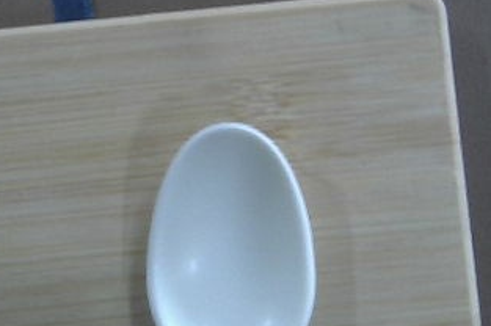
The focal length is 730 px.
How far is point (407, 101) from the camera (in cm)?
15.6
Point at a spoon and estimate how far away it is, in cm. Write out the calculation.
Pixel: (231, 273)
Edges: (149, 302), (312, 302)
Size in pixels = 312 - 149 = 163 px
Actual size: about 3.3 cm
Distance from the camera = focal length * actual size / size in pixels = 730 * 3.3 / 163 = 14.8 cm
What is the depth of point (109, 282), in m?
0.154
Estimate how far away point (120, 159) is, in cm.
15.6
